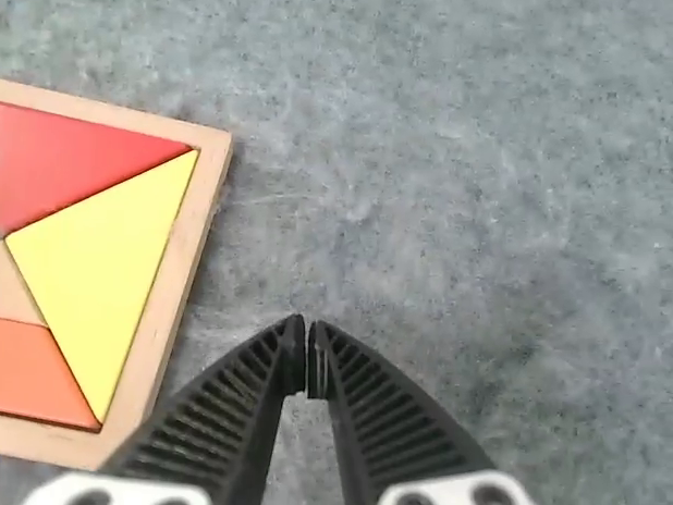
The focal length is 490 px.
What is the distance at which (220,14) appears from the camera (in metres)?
0.22

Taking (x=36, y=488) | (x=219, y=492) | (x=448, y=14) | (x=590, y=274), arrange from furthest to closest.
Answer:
1. (x=448, y=14)
2. (x=590, y=274)
3. (x=36, y=488)
4. (x=219, y=492)

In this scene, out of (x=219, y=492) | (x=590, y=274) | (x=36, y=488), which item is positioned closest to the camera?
(x=219, y=492)

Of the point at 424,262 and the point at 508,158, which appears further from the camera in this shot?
the point at 508,158

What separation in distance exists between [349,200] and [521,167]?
7.6 centimetres

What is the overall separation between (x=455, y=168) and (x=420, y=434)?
0.14 m

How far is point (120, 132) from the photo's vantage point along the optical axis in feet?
0.58

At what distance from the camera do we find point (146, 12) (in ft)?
0.70

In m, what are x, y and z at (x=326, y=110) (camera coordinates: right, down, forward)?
(-0.004, -0.059, 0.206)

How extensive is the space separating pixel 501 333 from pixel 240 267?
0.10 metres

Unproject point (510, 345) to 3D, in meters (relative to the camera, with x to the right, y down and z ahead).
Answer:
(0.062, 0.033, 0.178)

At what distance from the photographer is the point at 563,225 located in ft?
0.65

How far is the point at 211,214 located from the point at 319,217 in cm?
4.0

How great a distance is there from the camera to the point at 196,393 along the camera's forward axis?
0.10m

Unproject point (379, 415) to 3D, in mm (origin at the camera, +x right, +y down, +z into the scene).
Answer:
(8, 31, 94)

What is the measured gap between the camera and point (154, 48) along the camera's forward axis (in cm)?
20.6

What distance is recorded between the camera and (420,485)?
0.07 metres

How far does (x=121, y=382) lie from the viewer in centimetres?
14.6

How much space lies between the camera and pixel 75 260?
15.8 centimetres

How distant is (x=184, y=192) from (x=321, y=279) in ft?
0.19

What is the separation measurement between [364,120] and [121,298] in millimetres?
118

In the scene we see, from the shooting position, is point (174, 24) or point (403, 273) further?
point (174, 24)
